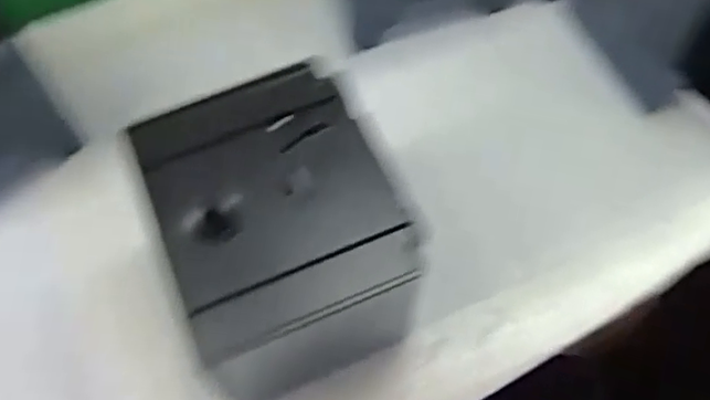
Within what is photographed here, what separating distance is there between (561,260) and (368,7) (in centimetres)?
25.6

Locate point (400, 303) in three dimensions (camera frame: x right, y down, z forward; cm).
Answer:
(3.1, 7.1, 48.2)

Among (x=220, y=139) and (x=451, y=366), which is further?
(x=451, y=366)

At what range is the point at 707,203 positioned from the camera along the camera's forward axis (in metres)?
0.537

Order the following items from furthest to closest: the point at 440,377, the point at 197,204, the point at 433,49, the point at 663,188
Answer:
the point at 433,49, the point at 663,188, the point at 440,377, the point at 197,204

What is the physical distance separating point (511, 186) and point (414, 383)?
0.195 m

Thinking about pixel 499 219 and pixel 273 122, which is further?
pixel 499 219

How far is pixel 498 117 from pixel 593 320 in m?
0.195

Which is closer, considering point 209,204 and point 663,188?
point 209,204

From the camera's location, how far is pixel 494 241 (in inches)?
23.04

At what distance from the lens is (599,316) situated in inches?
20.21

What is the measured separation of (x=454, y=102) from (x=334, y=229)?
276 mm

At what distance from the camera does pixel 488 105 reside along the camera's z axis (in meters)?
0.616

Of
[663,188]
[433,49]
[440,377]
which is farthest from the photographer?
[433,49]

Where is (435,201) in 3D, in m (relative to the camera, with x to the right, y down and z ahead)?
(0.069, 0.001, 0.601)

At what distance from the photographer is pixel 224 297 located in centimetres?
37.2

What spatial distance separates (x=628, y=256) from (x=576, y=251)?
1.52 inches

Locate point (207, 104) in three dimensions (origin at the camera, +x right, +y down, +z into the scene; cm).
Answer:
(-9.0, -5.8, 42.6)

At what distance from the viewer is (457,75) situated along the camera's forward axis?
2.050 feet

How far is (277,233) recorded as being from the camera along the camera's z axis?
385 mm

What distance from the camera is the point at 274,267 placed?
1.246 feet

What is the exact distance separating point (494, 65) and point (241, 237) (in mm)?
332

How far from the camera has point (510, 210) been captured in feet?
1.935
